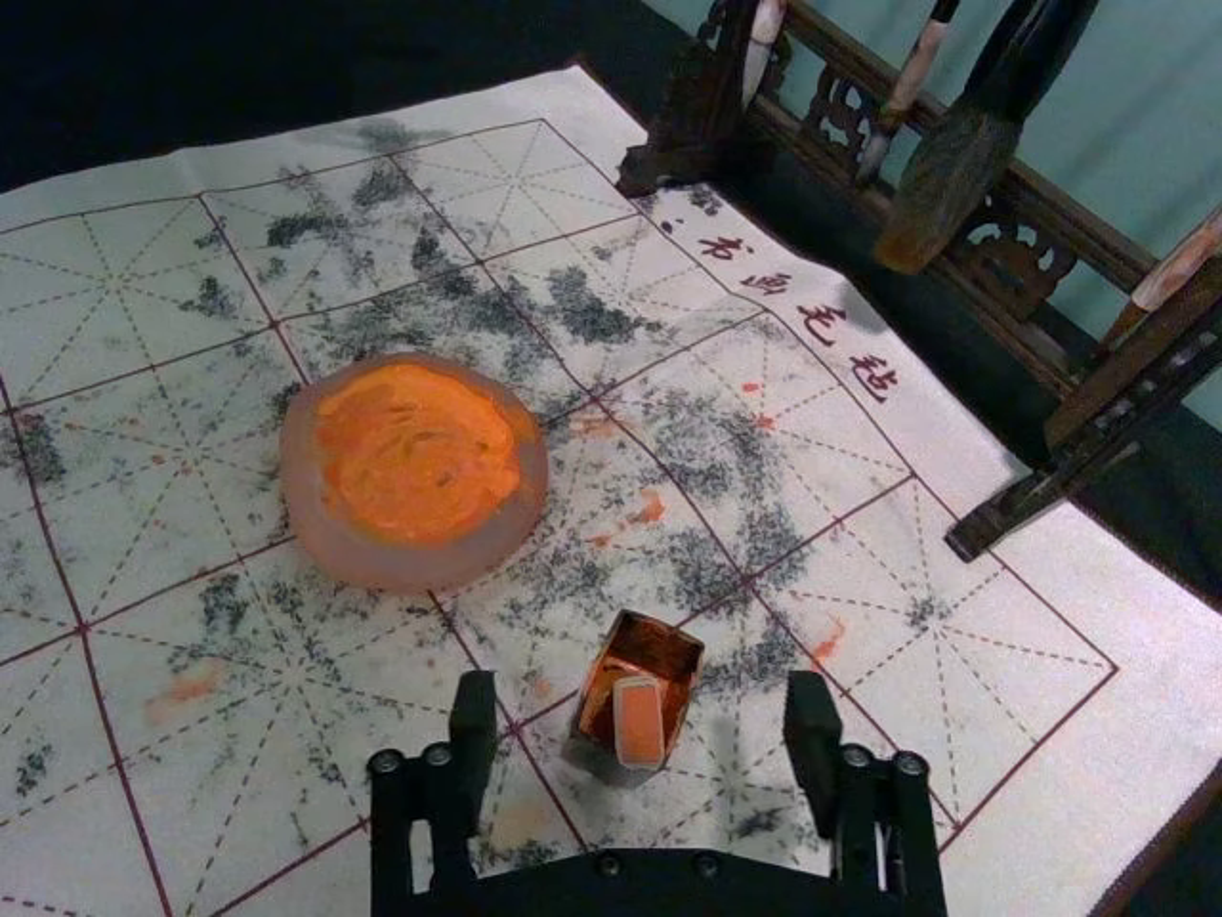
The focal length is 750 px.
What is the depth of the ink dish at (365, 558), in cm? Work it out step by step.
Physical size ≈ 9.3 cm
Opposite edges: (281, 473), (547, 473)
Apparent size = 547 - 281 = 266 px
Distance from the camera = focal length · physical size / apparent size = 750 · 9.3 / 266 = 26.2 cm
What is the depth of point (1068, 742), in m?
0.253
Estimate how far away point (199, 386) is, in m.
0.294
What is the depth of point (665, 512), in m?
0.284
